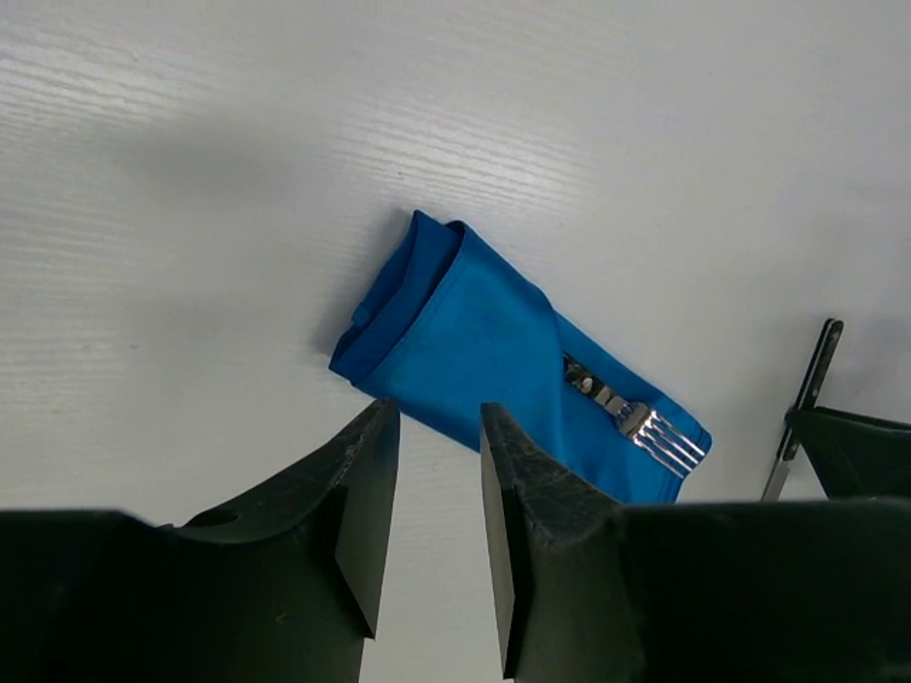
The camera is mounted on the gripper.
(1) whats the distance to the fork from the gripper fingers
Report lengths in cm. Format: JSON
Solution: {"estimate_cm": 22.0}
(2) Question for the scene: gripper goes 3.3 centimetres ahead in its facing direction — is the blue napkin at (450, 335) still beyond it? Format: JSON
Solution: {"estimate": true}
(3) How far left/right must the TCP travel to sit in line with the blue napkin (cm)? Format: JSON Count right as positive.
Solution: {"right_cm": 0.2}
